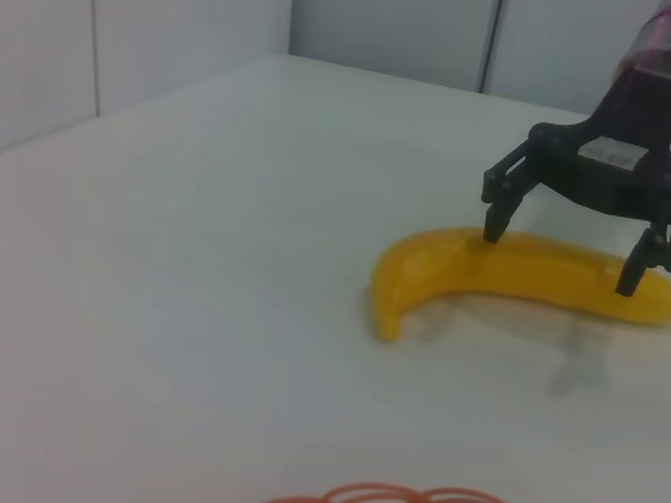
camera to the banana located at <495, 279> distance pls
A: 22.0 cm
B: 46.0 cm
=> B
camera to point <103, 374> distance pls
A: 36.7 cm
B: 55.8 cm
C: 24.1 cm
D: 84.9 cm
=> A
camera to point <53, 298> distance pls
A: 83.2 cm
B: 42.1 cm
=> B
camera to point <239, 96> distance pls
A: 19.3 cm
B: 38.7 cm
C: 77.3 cm
=> C
